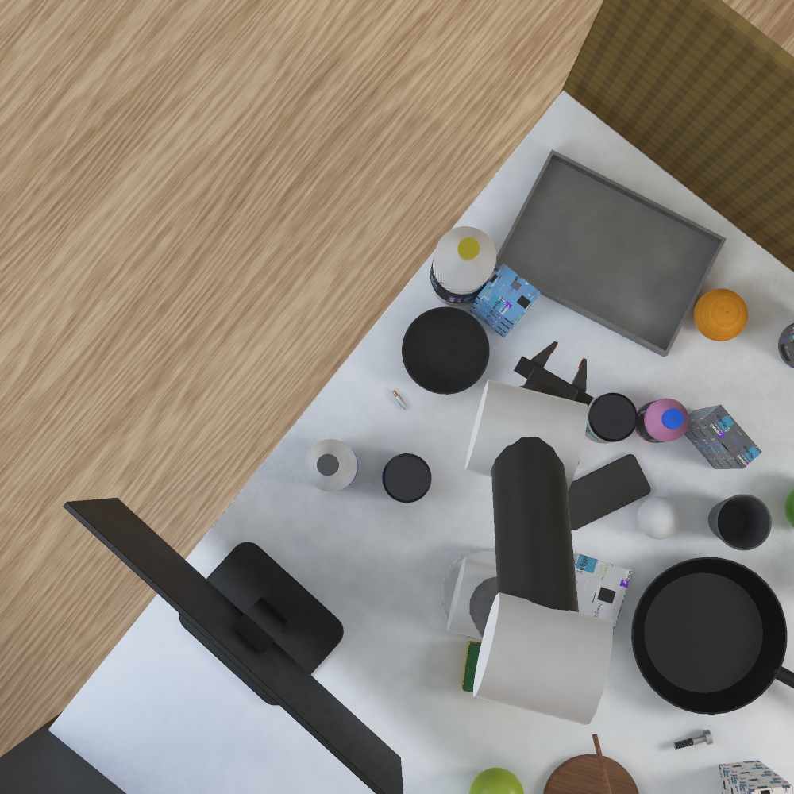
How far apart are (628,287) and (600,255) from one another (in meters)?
0.068

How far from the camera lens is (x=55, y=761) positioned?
7.109 ft

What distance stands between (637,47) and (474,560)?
2.491 feet

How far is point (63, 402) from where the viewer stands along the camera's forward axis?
3.177 meters

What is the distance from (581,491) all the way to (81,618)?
1.331 metres

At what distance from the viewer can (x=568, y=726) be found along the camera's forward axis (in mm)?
2285

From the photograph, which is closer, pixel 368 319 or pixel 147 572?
pixel 147 572

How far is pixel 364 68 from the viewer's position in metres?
3.224

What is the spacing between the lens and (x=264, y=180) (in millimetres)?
3208

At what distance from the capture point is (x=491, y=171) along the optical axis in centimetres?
321.4

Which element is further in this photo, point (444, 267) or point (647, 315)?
point (647, 315)

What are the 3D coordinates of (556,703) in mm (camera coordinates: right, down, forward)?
(158, 304, 1457)

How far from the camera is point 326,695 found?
7.049ft

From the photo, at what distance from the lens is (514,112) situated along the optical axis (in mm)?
3222

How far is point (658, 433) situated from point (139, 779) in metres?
0.958

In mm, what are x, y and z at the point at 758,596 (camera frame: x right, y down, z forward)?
(562, 310, 2281)

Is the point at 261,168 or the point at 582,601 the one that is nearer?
the point at 582,601

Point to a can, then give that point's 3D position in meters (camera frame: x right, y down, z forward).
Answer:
[406,478], at (0.015, 0.122, 2.193)
